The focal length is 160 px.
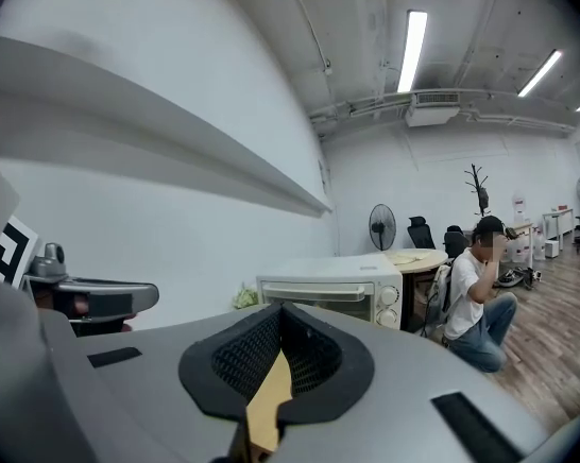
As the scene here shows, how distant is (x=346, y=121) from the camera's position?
8.708 ft

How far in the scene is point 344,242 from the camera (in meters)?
3.01

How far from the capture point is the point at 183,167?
0.46 meters

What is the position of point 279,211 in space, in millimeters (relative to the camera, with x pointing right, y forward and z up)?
(-73, 1171, 145)

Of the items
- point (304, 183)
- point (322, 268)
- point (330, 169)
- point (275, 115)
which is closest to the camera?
point (322, 268)

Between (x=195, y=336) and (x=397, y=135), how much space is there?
12.511 ft

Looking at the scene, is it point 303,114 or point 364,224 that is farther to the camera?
point 364,224

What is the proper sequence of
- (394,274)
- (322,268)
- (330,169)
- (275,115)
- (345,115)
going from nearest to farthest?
1. (394,274)
2. (322,268)
3. (275,115)
4. (345,115)
5. (330,169)

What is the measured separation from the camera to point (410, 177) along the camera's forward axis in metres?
2.49

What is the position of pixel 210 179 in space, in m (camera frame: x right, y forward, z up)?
(-0.316, 0.580, 0.206)

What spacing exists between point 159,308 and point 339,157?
11.495 feet

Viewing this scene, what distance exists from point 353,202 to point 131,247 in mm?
3168

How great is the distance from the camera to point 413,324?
49.47 inches

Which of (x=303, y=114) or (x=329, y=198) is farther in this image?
(x=329, y=198)

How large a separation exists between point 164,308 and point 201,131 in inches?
21.31

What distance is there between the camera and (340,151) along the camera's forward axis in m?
3.04

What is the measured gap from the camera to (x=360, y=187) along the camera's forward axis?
9.497ft

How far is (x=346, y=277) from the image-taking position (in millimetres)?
399

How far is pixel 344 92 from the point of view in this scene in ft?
6.39

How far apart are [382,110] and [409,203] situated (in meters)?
1.71

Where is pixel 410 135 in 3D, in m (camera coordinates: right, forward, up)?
(2.375, 2.432, 1.835)

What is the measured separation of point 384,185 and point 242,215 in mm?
2883

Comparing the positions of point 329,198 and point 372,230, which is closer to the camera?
point 372,230
